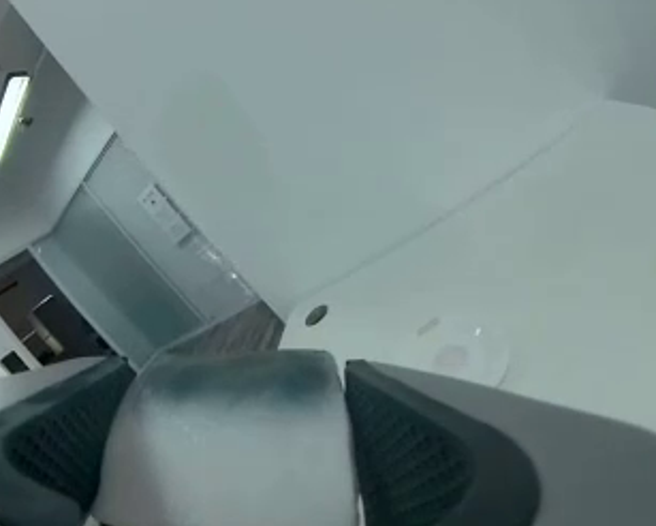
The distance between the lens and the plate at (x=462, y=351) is 42.7 cm.
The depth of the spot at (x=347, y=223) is 74.8 cm.
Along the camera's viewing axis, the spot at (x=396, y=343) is 52.4 cm out.
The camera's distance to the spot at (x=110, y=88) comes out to 60.5 cm.
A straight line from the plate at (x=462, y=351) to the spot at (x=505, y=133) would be 45.2 cm long.
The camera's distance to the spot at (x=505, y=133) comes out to 61.5 cm.
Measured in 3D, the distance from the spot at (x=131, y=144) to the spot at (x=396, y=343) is 75.0 cm.
